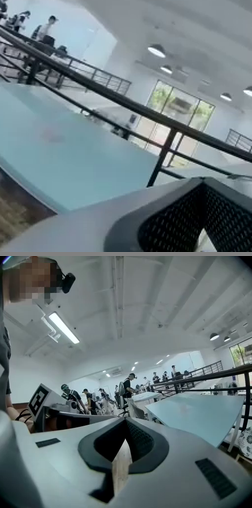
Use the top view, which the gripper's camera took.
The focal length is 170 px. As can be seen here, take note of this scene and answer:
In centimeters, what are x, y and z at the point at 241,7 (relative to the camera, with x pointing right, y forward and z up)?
(222.1, 245.4, 251.8)

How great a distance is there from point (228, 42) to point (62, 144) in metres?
5.023

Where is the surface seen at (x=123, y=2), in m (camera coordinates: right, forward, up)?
(-0.352, 4.643, 3.690)

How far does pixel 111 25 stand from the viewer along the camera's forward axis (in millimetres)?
5023

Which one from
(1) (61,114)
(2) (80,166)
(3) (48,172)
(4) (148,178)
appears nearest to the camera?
(3) (48,172)

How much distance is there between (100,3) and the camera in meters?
4.096

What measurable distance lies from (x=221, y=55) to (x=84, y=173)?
5819mm

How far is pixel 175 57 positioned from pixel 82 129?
6.541 metres

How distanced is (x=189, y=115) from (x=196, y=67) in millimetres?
2074

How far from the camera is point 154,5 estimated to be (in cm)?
443.1

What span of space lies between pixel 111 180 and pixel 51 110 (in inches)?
29.05

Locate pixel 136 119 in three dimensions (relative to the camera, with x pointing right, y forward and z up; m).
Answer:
(0.537, 9.661, 0.362)

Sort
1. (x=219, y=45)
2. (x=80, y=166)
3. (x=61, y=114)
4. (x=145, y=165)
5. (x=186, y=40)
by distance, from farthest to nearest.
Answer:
(x=186, y=40)
(x=219, y=45)
(x=61, y=114)
(x=145, y=165)
(x=80, y=166)

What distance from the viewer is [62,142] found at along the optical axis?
940 millimetres

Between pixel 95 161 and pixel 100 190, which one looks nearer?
pixel 100 190

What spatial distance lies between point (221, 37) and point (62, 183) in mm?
5099

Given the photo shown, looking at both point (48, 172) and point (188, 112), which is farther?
point (188, 112)

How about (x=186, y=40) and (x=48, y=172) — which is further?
(x=186, y=40)

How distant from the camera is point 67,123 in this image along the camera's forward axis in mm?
1187

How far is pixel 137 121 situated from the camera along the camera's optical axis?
9.657 m

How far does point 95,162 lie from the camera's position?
35.47 inches

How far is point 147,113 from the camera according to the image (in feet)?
4.559

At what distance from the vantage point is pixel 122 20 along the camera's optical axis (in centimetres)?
525.4
